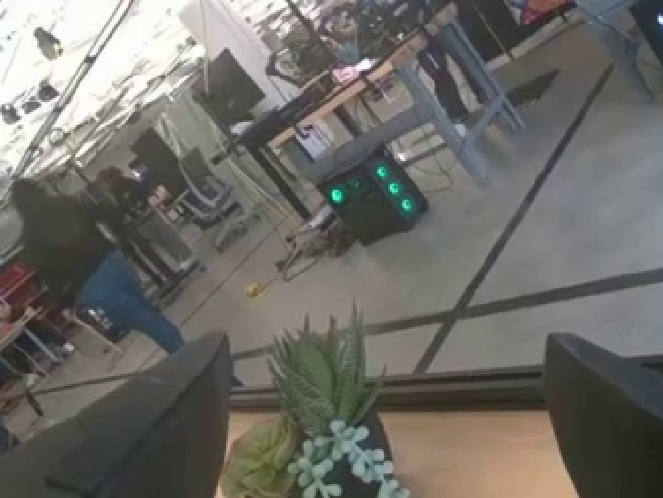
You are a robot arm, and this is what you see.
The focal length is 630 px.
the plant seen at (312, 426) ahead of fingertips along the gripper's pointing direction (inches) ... 8.9
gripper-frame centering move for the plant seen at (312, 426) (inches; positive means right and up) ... [-1.1, -6.9]
